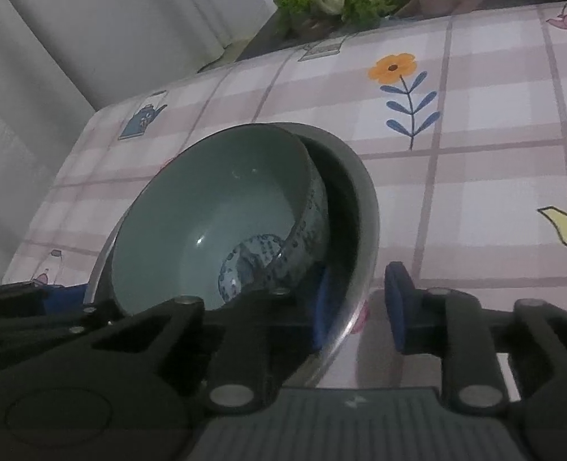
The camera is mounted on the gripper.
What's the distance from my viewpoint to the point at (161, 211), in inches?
Its depth is about 8.2 in.
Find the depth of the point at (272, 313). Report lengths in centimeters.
Maybe 9.4 cm.
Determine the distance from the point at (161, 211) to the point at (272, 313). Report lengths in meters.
Somewhere around 0.131 m.
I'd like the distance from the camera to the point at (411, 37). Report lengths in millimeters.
Looks like 291 mm.
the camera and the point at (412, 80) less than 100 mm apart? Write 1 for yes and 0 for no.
0
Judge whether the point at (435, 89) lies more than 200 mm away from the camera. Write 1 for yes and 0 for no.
1
